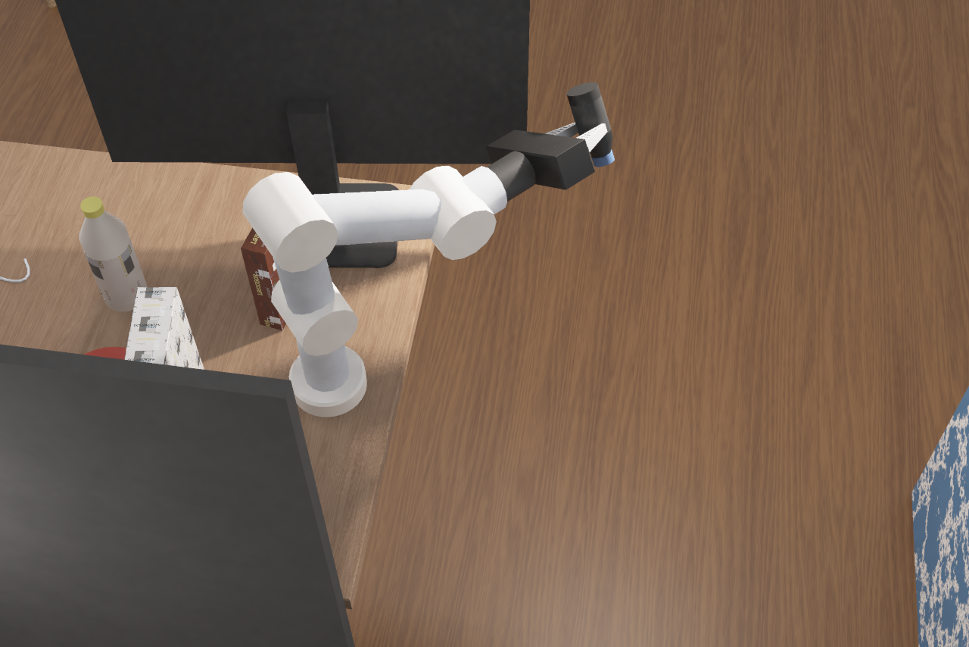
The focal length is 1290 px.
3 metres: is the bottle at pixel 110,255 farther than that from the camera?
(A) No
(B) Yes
A
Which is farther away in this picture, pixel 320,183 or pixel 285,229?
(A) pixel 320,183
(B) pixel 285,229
A
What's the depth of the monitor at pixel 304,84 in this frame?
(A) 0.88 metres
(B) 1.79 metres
B
